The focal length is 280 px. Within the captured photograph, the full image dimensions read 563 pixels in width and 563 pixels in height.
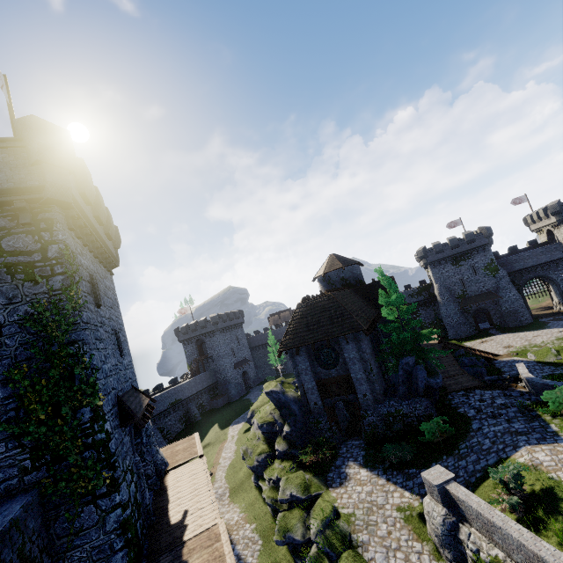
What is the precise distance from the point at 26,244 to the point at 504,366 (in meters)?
35.1

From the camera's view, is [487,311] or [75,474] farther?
[487,311]

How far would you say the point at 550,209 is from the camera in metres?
44.8

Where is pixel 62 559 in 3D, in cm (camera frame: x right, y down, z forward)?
(-704, 893, 903)

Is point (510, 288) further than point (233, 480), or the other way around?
point (510, 288)

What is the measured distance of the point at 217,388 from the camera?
57281mm

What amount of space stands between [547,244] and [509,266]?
8.30 m

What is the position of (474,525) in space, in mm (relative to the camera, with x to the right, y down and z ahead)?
(7095, 8970, 10344)

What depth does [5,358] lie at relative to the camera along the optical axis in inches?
380

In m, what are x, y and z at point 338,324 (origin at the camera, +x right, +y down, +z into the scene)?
(4.20, 3.16, 20.84)

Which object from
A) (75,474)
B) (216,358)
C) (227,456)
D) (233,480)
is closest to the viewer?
(75,474)

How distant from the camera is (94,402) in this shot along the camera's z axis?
10227 mm

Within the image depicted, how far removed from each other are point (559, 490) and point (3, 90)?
26598 mm

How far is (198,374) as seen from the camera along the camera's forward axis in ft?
179

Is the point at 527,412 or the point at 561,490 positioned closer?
the point at 561,490

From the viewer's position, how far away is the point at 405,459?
1631cm

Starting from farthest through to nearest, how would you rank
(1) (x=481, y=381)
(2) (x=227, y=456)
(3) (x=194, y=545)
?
1. (2) (x=227, y=456)
2. (1) (x=481, y=381)
3. (3) (x=194, y=545)

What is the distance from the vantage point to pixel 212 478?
2723 centimetres

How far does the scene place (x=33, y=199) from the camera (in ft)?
35.1

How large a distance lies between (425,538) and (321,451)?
7.14 metres

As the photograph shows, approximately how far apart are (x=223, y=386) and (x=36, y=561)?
50451mm

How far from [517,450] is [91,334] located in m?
18.7

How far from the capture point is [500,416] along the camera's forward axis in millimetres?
15086
